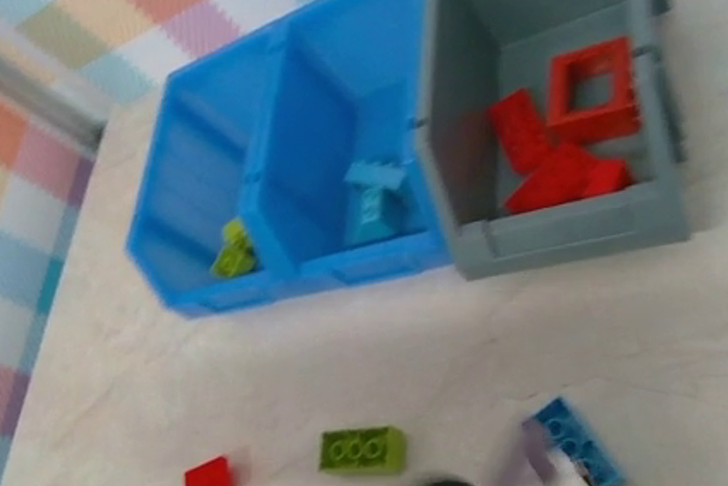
Is the breadth of the red lego at <517, 121> smaller than 1.8 inches?
Answer: Yep
The blue brick at <567, 430> or the red lego at <517, 121>: which one is nearer the camera? Tell me briefly.
Answer: The blue brick is in front.
